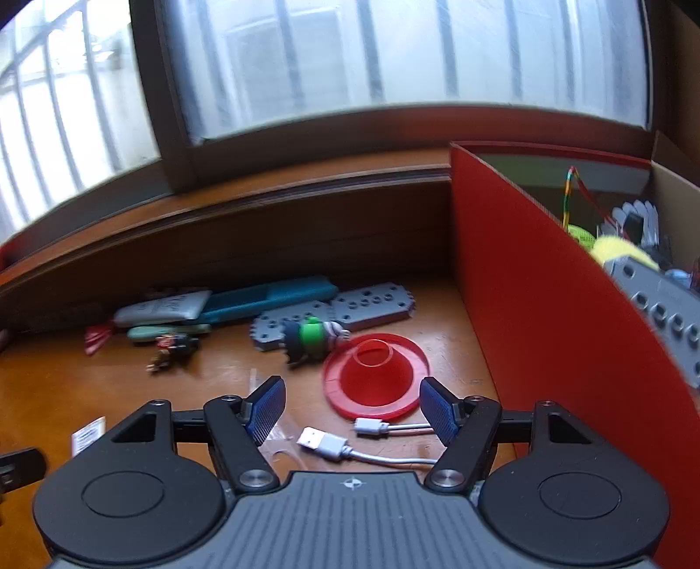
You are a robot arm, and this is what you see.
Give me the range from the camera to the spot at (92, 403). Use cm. 23.4 cm
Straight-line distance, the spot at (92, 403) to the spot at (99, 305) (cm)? 18.5 cm
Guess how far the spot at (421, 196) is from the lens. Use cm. 26.7 cm
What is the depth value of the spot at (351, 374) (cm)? 22.4 cm
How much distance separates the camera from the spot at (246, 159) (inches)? 13.8 in
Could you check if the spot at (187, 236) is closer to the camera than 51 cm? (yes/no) yes
